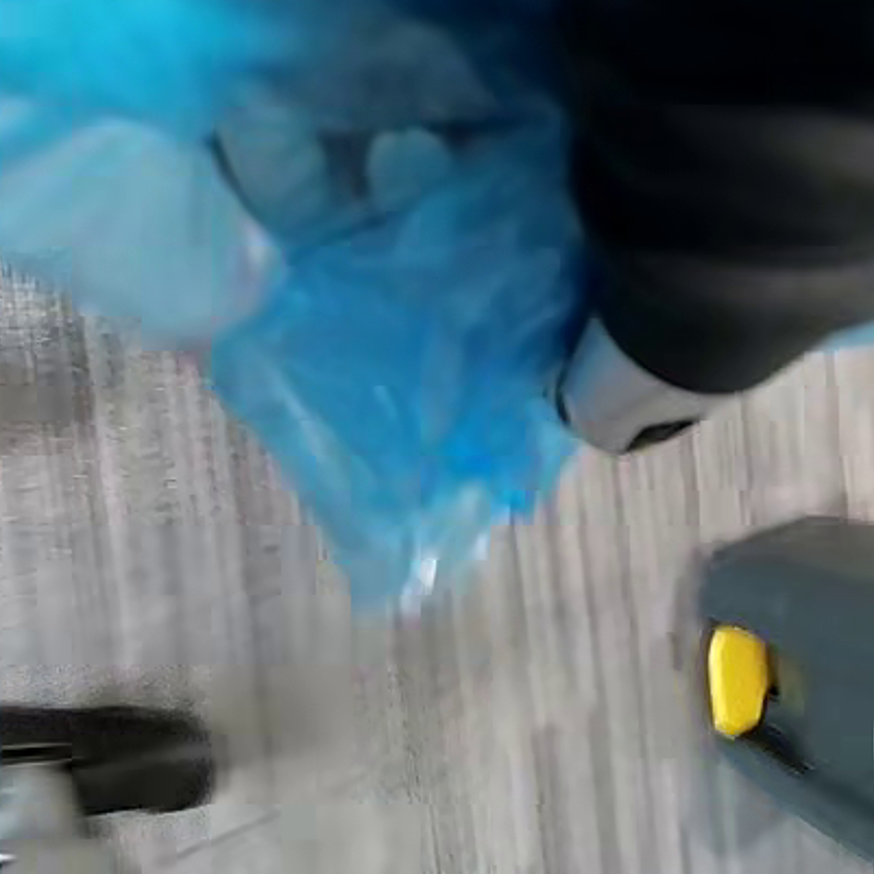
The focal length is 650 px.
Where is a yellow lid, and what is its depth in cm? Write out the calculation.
Pixel: (739, 676)
Opposite edges: (739, 628), (739, 735)
Size in pixels = 735 - 628 = 107 px
Real size ≈ 13.1 cm
Depth = focal length × real size / size in pixels = 650 × 13.1 / 107 = 79.6 cm
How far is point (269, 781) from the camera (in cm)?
57.2
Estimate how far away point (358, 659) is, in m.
0.614
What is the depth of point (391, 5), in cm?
6.7
